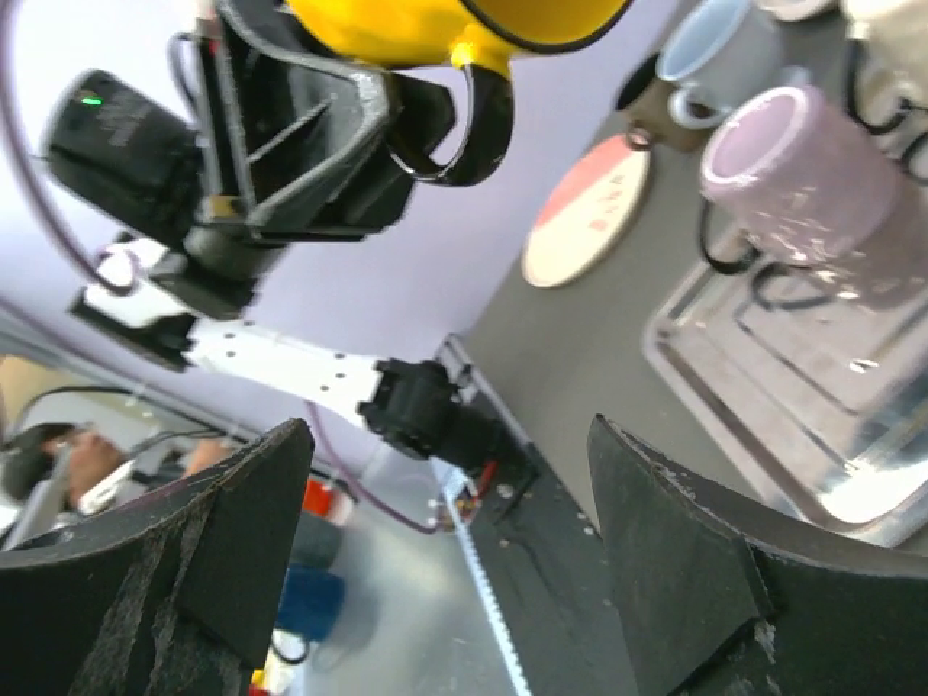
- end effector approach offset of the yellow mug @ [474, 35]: 6.9 centimeters
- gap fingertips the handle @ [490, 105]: 8.4 centimeters
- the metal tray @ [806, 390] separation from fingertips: 28.8 centimeters
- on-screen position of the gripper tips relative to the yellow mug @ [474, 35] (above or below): below
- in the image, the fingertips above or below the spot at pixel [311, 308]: below
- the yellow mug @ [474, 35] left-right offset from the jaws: 0.7 centimeters right
